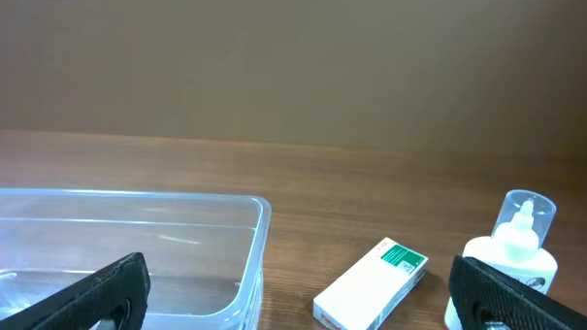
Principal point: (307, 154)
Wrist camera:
- Tell me the x, y, z offset in centimetres from the gripper's fingertips to the bottle, along camera axes x right, y down, z forward.
= (14.5, 3.4, 12.8)
